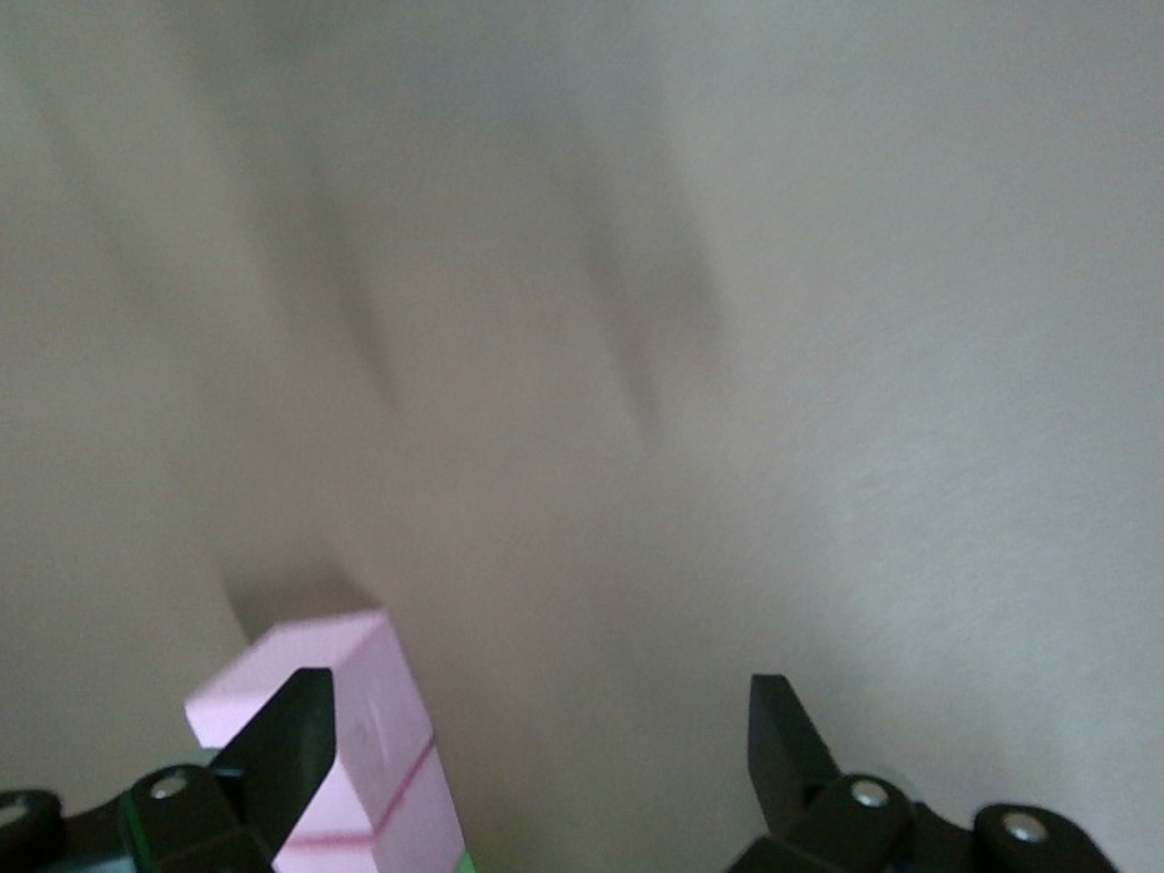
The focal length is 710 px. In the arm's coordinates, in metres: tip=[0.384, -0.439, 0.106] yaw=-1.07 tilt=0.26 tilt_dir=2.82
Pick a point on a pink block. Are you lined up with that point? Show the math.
Pink block: pixel (382, 717)
Going straight down, the gripper lands at: (617, 526)
Gap right in the image ≈ -0.094 m
Gap up in the image ≈ -0.078 m
Image right, in the arm's axes = (cos(yaw), sin(yaw)) = (cos(-1.07), sin(-1.07)) = (0.480, -0.877)
Image up, in the arm's axes = (-sin(yaw), cos(yaw)) = (0.877, 0.480)
Move = gap right × image right + gap up × image up = -0.094 × (0.480, -0.877) + (-0.078) × (0.877, 0.480) = (-0.114, 0.045) m
Goal = tip + move = (0.384, -0.439) + (-0.114, 0.045) = (0.270, -0.394) m
Length of the move = √((-0.114)² + 0.045²) = 0.123 m
Lined up (within 0.02 m)? 0.123 ≥ 0.02, so no
